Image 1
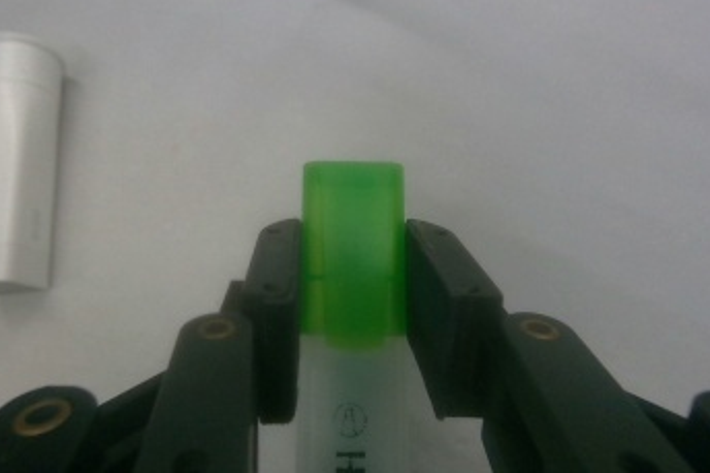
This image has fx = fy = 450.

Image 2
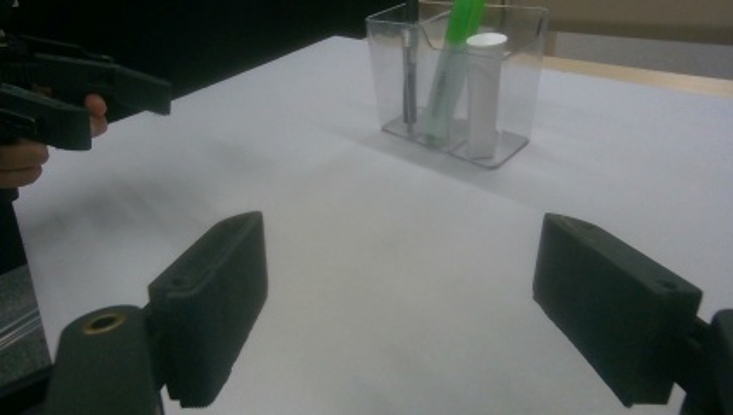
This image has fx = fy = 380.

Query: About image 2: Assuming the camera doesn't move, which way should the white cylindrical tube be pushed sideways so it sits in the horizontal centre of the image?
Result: left
